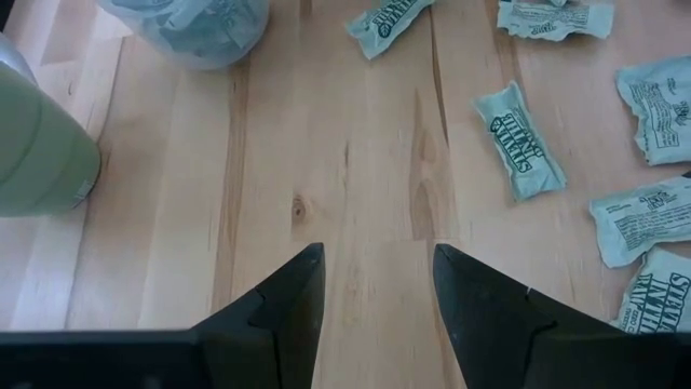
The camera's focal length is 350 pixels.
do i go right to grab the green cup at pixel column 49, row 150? no
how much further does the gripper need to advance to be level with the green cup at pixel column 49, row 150 Approximately 0.090 m.
